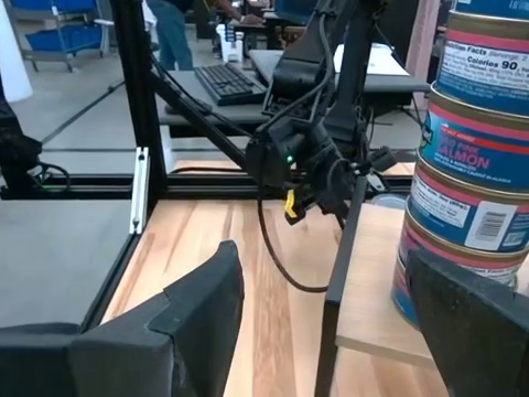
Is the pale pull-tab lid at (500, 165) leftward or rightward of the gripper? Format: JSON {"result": "right"}
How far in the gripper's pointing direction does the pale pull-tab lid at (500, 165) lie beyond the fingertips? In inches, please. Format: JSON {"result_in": 3.4}
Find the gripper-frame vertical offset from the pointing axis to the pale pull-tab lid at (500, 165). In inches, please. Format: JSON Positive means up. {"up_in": 0.3}
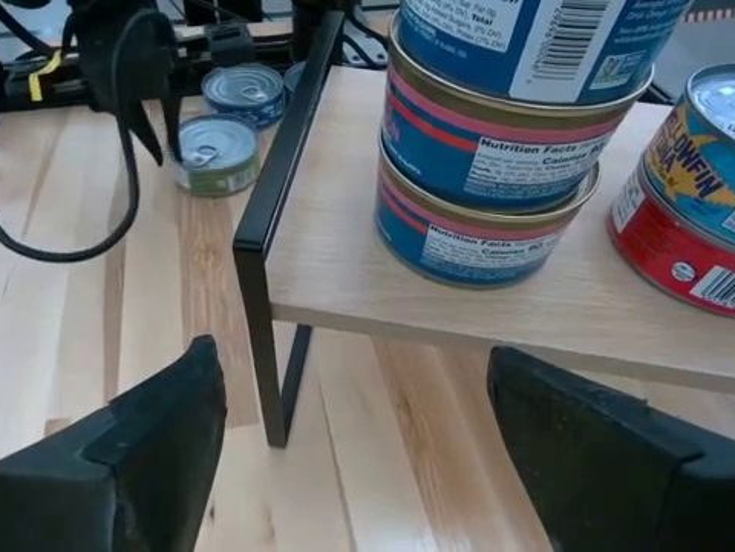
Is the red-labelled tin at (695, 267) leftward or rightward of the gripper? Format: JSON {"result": "right"}
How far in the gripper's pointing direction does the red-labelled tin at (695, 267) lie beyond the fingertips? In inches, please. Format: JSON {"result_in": 3.1}
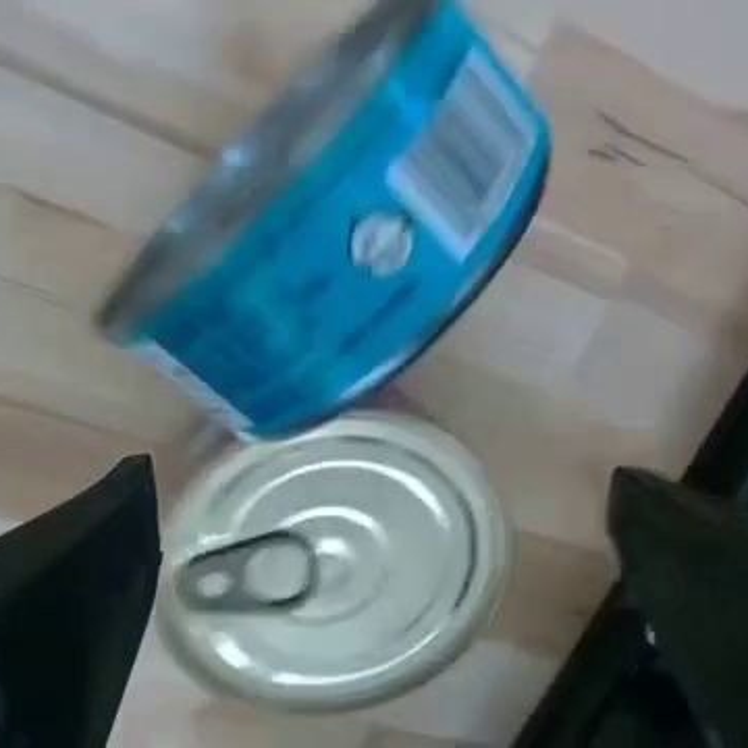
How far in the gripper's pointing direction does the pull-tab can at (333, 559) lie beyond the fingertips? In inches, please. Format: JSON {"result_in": 1.3}
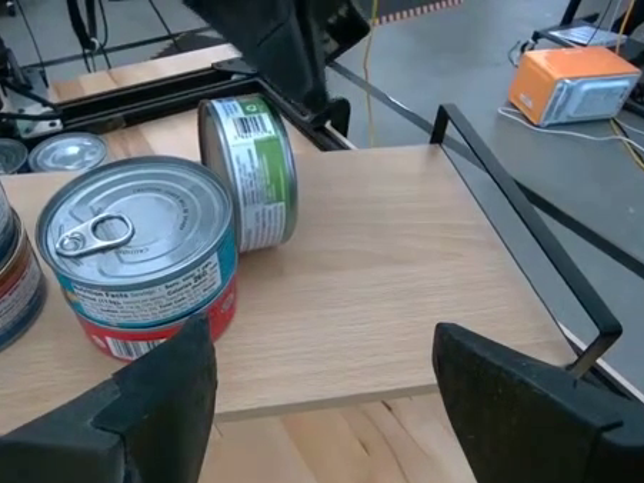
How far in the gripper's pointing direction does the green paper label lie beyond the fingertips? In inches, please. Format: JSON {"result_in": 5.2}
